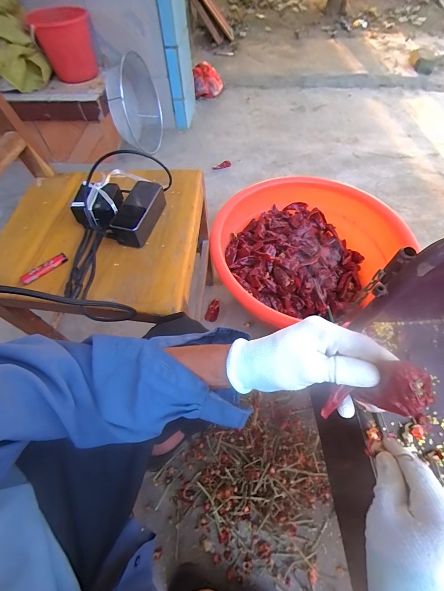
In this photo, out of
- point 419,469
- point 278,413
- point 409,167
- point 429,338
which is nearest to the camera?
point 419,469

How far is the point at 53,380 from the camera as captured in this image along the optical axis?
0.980 feet

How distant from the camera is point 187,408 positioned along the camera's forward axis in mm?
324

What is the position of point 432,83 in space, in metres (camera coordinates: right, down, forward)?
(1.270, -1.283, 1.649)

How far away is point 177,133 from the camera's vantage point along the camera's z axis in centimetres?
145.5

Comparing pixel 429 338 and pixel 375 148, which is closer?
pixel 429 338

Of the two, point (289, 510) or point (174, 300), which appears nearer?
point (174, 300)

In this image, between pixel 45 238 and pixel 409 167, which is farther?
pixel 409 167

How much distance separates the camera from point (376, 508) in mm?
229

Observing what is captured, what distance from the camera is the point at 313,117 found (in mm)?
1500

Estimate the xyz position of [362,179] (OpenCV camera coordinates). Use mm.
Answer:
(652, -536, 1264)

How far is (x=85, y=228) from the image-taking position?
0.54m

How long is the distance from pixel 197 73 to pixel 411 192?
4.327ft

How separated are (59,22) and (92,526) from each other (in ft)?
4.67

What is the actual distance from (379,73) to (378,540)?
2366 mm

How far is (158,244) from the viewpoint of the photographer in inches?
20.44

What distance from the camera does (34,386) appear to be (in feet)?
0.91

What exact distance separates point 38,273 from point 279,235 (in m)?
0.68

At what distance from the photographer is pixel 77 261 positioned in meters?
0.50

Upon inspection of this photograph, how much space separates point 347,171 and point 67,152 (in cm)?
136.0

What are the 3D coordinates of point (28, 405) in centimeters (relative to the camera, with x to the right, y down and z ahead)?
(-19.2, 10.9, 27.1)

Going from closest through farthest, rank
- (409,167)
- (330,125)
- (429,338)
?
(429,338), (409,167), (330,125)

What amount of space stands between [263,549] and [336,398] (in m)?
0.58
